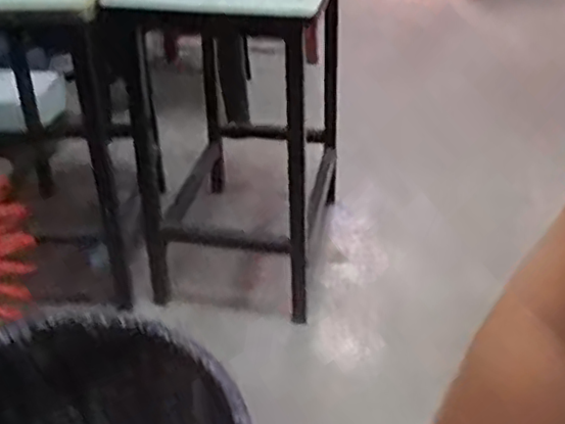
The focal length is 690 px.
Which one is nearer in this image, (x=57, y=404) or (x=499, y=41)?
(x=57, y=404)

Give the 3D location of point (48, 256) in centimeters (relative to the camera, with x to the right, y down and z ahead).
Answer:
(-33.5, 6.4, 97.9)

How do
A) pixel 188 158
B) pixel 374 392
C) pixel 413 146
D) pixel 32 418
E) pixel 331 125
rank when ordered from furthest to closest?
pixel 413 146
pixel 188 158
pixel 331 125
pixel 374 392
pixel 32 418

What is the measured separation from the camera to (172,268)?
39.16 inches

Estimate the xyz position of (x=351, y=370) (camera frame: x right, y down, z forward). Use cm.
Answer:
(9.4, 21.3, 92.8)

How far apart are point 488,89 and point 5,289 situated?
157.9 cm

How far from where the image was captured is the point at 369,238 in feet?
3.593

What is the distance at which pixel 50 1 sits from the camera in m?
1.059

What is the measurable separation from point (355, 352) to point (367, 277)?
134mm

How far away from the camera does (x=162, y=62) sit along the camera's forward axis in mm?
1551

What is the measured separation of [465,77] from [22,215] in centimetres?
148.5

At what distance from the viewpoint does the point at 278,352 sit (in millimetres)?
903

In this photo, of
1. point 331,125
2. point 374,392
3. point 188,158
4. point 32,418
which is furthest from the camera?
point 188,158

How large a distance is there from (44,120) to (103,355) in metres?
0.772

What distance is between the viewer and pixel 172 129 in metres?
1.400

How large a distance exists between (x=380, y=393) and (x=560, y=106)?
4.575 feet

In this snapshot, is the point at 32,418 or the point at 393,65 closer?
the point at 32,418

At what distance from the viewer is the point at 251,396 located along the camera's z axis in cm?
87.1

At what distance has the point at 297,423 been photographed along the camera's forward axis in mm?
885

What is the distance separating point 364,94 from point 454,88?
304 mm

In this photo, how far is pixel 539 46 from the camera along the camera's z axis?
2082 millimetres

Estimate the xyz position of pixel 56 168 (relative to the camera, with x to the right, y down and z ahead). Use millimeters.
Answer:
(-429, -84, 1298)
